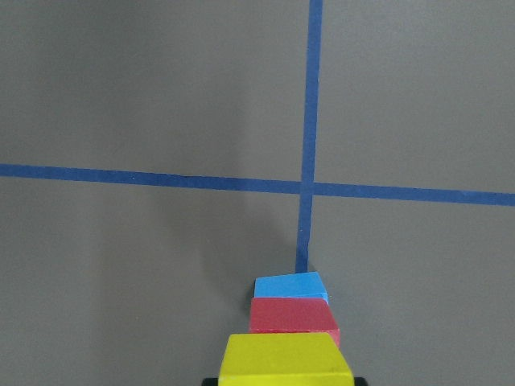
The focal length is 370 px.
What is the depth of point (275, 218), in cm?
29.7
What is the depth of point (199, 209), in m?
0.297
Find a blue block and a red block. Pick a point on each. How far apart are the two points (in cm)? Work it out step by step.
Blue block: pixel (306, 285), depth ~ 27.2 cm
Red block: pixel (272, 314), depth ~ 22.9 cm
Gap in the image plane ~ 2.8 cm
Depth gap = 27.2 - 22.9 = 4.3 cm
Total distance = sqrt(gap in the image plane**2 + depth gap**2) = sqrt(2.8**2 + 4.3**2) = 5.1 cm
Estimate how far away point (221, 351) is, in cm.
30.7
